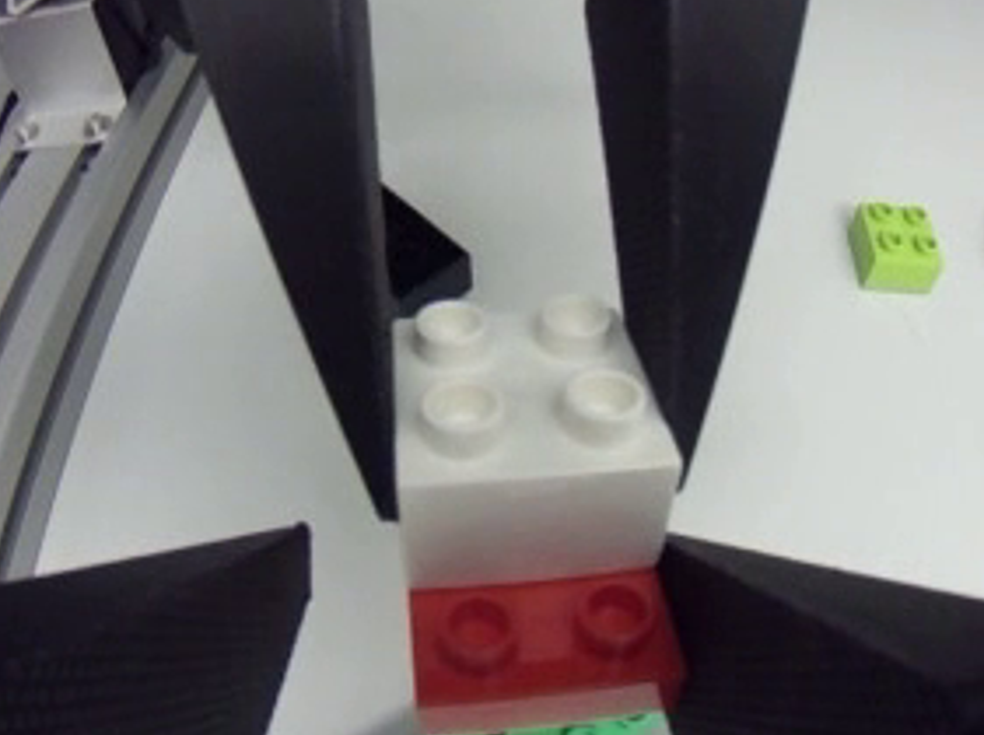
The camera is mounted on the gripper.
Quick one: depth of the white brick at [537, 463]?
The white brick at [537, 463] sits about 8.4 cm away.
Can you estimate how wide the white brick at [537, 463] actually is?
3.0 cm wide.
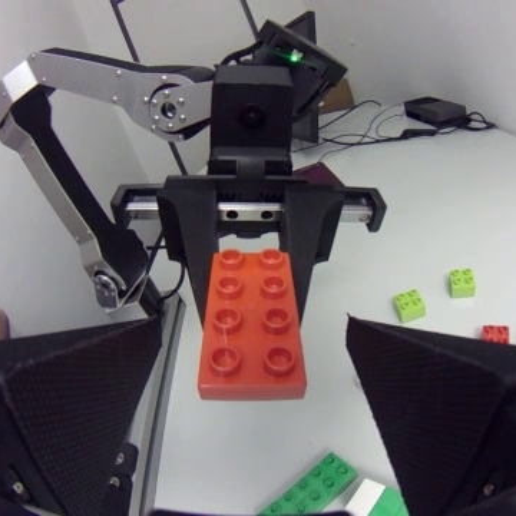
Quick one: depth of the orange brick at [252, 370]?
The orange brick at [252, 370] sits about 9.5 cm away.
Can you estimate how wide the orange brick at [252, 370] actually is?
3.2 cm wide.
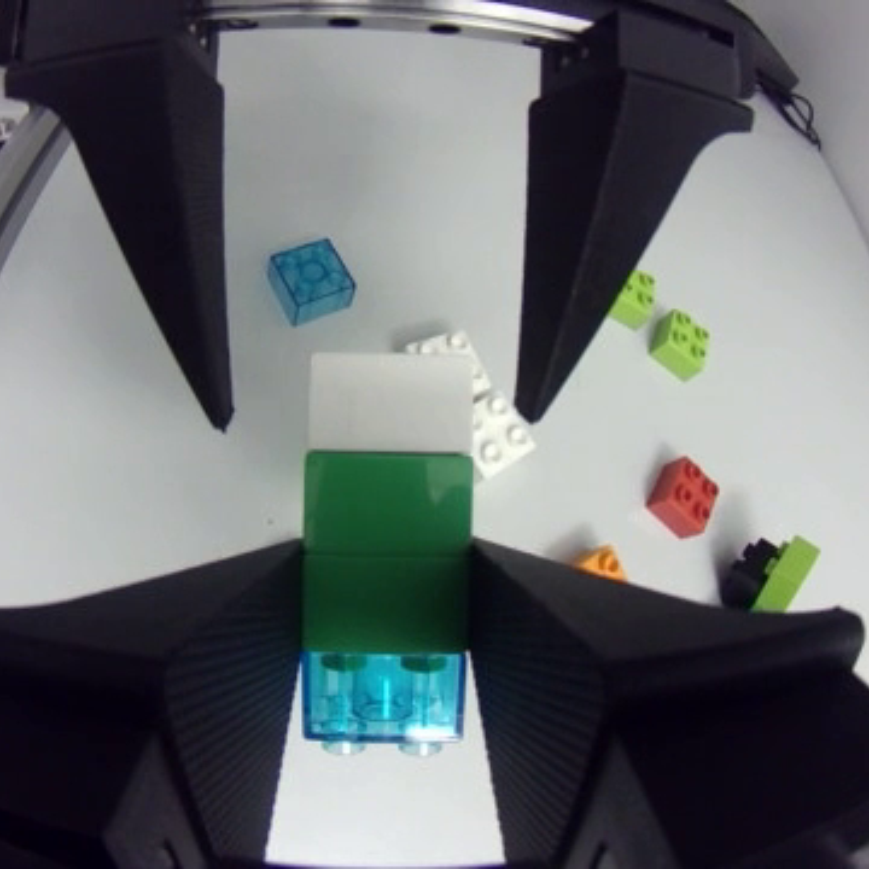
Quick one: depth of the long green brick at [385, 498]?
The long green brick at [385, 498] sits about 10.0 cm away.
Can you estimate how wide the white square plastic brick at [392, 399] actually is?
1.8 cm wide.
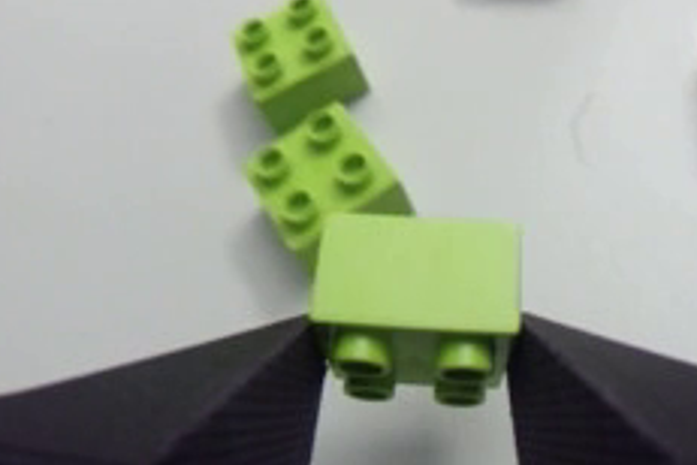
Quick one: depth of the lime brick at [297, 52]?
The lime brick at [297, 52] sits about 19.5 cm away.
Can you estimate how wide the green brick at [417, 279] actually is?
3.1 cm wide.
